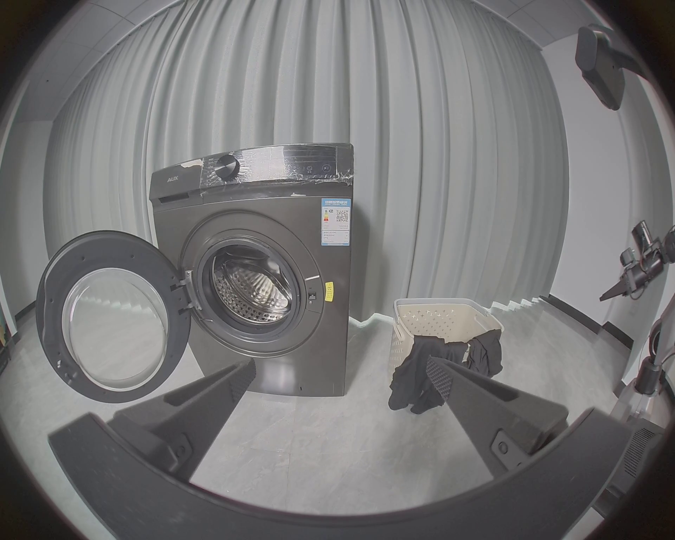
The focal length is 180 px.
The distance from the camera to the spot at x=489, y=300 is 46.3 inches.
Looking at the spot at x=503, y=275 and the spot at x=302, y=263, what sits nearer the lens is the spot at x=302, y=263.
The scene depth at the spot at x=227, y=211 is 15.8 inches.
In this image, the depth of the spot at x=369, y=240 is roughly 37.7 inches.
Looking at the spot at x=251, y=200 and the spot at x=359, y=366, what sits nearer the lens is the spot at x=251, y=200.
The spot at x=227, y=211 and the spot at x=251, y=200 are 2.8 inches apart.
